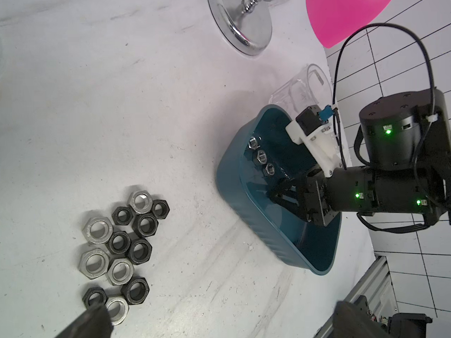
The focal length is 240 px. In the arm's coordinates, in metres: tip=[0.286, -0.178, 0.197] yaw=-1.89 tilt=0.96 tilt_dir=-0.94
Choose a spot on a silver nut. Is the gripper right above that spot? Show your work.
Silver nut: pixel (93, 266)
Going straight down, the gripper lands at: (98, 275)
Offset right in the image: about -0.003 m
Offset up in the image: about 0.007 m
Image right, in the arm's axes = (cos(yaw), sin(yaw)) = (cos(-1.89), sin(-1.89)) = (-0.314, -0.949)
Image up, in the arm's axes = (-sin(yaw), cos(yaw)) = (0.949, -0.314)
Move = offset right * image right + offset up * image up = -0.003 * (-0.314, -0.949) + 0.007 * (0.949, -0.314) = (0.008, 0.001) m
Target = tip + move = (0.286, -0.178) + (0.008, 0.001) = (0.294, -0.177) m
Length of the move = sqrt(0.008^2 + 0.001^2) = 0.008 m
Lined up (within 0.02 m)? 0.008 < 0.02, so yes
